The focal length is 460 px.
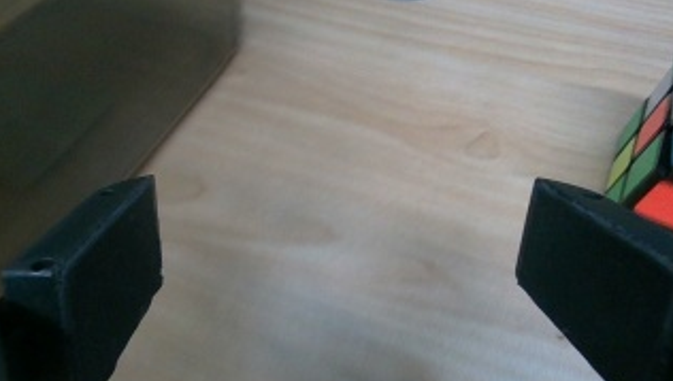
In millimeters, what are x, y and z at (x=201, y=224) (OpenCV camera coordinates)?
(-46, 12, 155)

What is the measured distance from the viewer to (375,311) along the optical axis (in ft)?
0.46

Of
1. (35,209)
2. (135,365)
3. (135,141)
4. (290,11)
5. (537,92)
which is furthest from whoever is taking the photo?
(290,11)

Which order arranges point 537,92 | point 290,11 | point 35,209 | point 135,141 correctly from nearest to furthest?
1. point 35,209
2. point 135,141
3. point 537,92
4. point 290,11

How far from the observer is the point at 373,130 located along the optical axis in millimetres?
182

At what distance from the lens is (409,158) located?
0.17m

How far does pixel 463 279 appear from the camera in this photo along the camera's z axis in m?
0.15

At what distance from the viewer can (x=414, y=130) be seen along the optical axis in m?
0.18

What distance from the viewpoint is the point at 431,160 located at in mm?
174

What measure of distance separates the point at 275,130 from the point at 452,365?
103mm

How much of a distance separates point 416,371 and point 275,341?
0.04m

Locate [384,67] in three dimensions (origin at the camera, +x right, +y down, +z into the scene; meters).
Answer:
(0.021, -0.054, 0.205)

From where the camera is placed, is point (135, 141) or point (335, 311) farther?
point (135, 141)

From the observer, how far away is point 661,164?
0.418 feet

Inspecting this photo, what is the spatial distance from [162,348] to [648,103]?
0.572 feet

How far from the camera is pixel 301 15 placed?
0.23 metres

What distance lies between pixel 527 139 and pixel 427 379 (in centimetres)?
10.0

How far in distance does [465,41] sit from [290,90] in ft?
0.28

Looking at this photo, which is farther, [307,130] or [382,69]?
[382,69]

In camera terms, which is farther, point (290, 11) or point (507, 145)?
point (290, 11)

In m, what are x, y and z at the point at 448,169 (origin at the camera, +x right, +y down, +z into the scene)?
(0.040, -0.008, 0.172)

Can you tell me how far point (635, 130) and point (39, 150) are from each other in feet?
0.71

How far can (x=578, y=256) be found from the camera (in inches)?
3.33
